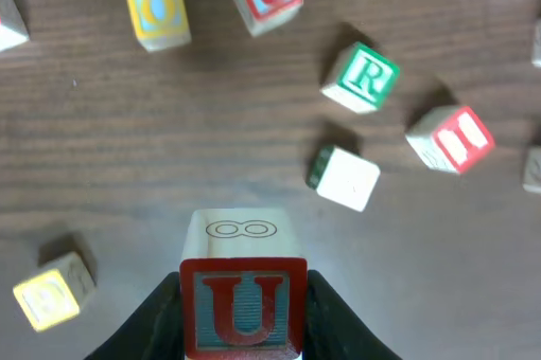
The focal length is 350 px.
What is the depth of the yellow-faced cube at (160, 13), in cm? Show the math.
Real size ≈ 3.0 cm
Edge pixels: (132, 19), (185, 8)
Size in pixels = √((185 − 132)² + (19 − 8)²) = 54 px
Distance = focal length × real size / size in pixels = 350 × 3.0 / 54 = 19.4 cm
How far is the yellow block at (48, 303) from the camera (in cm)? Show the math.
Real size ≈ 3.1 cm
Edge pixels: (35, 277), (58, 323)
Size in pixels = √((58 − 35)² + (323 − 277)²) = 51 px
Distance = focal length × real size / size in pixels = 350 × 3.1 / 51 = 21.3 cm
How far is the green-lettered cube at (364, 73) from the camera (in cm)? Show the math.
Real size ≈ 3.6 cm
Edge pixels: (346, 106), (376, 53)
Size in pixels = √((376 − 346)² + (106 − 53)²) = 61 px
Distance = focal length × real size / size in pixels = 350 × 3.6 / 61 = 20.7 cm
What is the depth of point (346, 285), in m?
0.247
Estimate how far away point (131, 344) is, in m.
0.061
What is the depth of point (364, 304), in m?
0.249
